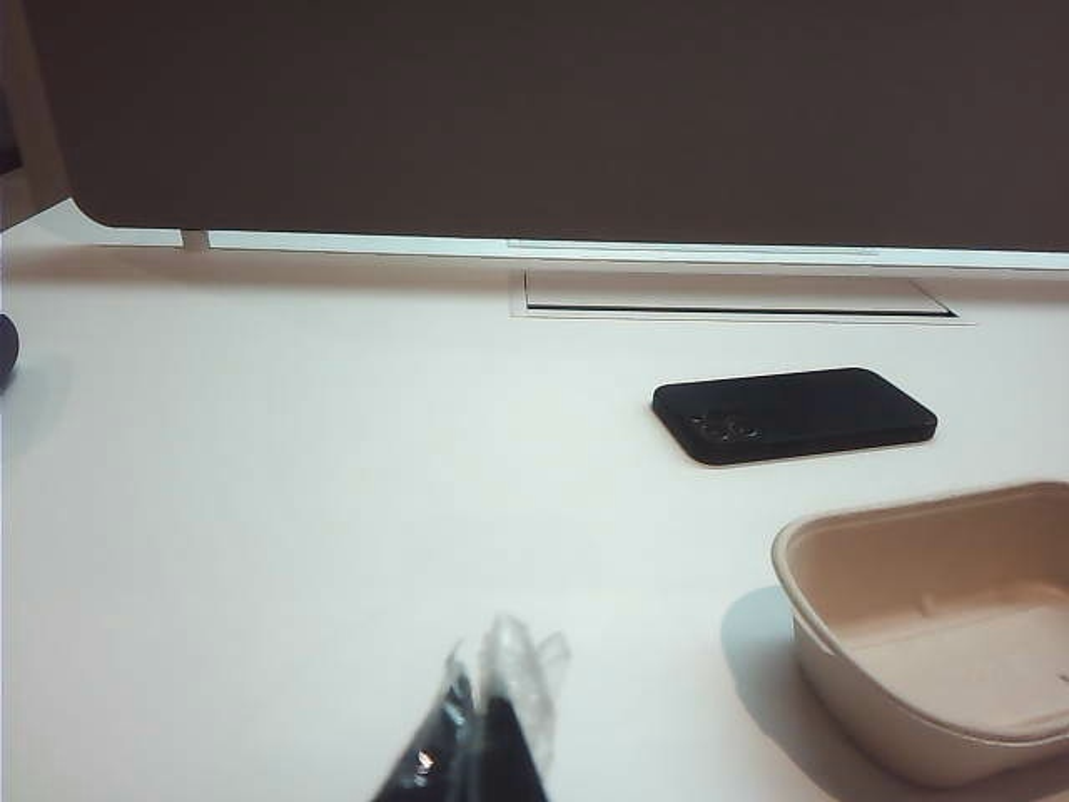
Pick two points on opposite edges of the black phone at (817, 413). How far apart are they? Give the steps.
True span ~ 17.0 cm
Endpoints: (667, 427), (923, 404)
Span in pixels = sqrt((923 - 667)**2 + (427 - 404)**2) = 257 px
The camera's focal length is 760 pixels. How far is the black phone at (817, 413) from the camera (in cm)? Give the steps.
Depth = focal length * true span / span in pixels = 760 * 17.0 / 257 = 50.3 cm
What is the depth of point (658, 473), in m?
0.424
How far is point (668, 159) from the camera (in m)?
0.690
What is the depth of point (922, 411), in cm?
48.0
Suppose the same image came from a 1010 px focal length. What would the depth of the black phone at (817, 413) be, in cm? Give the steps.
Depth = focal length * true span / span in pixels = 1010 * 17.0 / 257 = 66.8 cm
